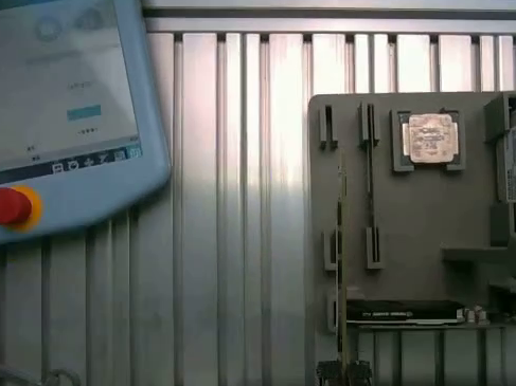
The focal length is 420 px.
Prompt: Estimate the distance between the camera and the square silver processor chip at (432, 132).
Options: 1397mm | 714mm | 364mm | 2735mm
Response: 364mm

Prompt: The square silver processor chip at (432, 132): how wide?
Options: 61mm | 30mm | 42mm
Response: 42mm

